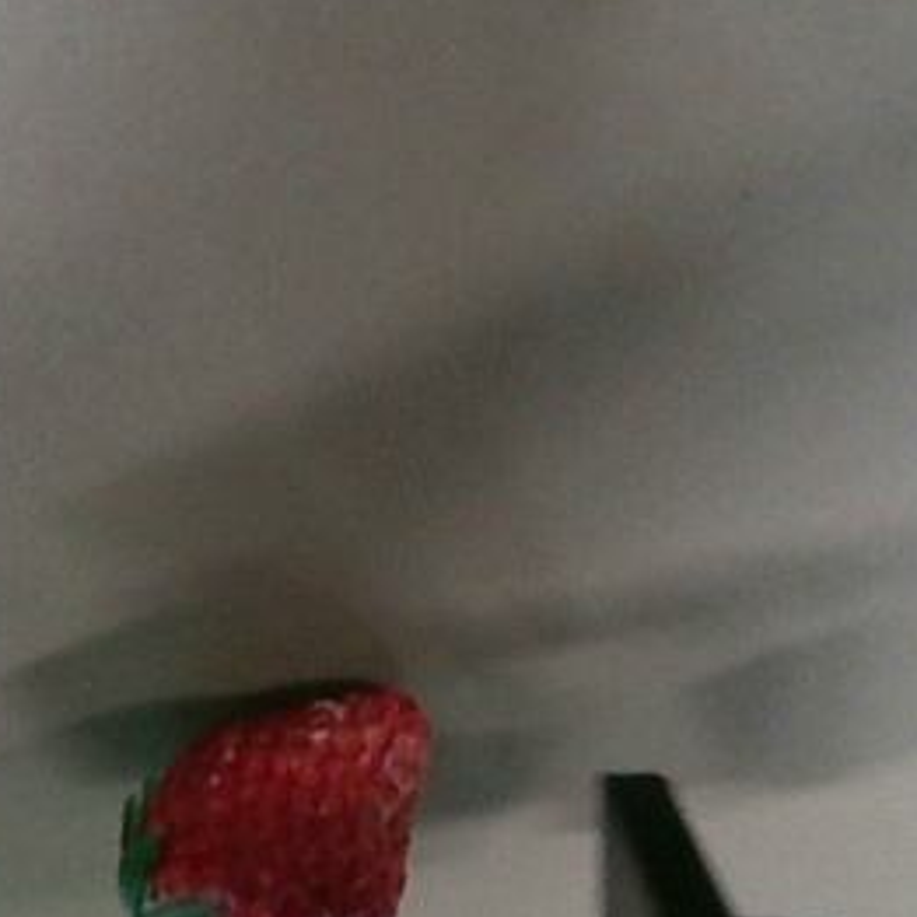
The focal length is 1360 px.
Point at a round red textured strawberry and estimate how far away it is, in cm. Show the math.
Position in the image: (260, 862)
Edges: (124, 824), (405, 879)
Size in the image = sqrt((405 - 124)^2 + (879 - 824)^2) = 286 px
Actual size ≈ 3.2 cm
Distance from the camera = focal length * actual size / size in the image = 1360 * 3.2 / 286 = 15.2 cm
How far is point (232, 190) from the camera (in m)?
0.122
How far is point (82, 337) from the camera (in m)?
0.131
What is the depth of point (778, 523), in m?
0.140
